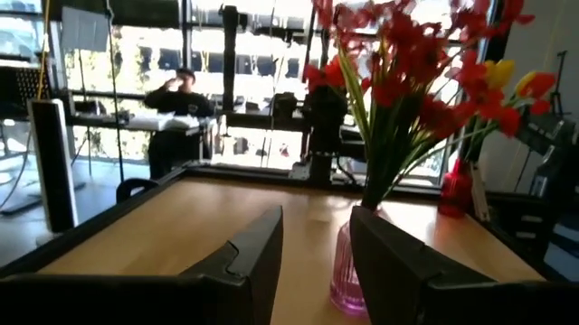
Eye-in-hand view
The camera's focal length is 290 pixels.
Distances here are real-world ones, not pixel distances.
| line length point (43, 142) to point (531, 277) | 2.63 m |
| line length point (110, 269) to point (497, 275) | 0.59 m |
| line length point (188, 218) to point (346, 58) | 0.45 m |
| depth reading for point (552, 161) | 0.74 m |
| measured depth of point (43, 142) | 2.00 m |
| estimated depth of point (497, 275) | 0.47 m |
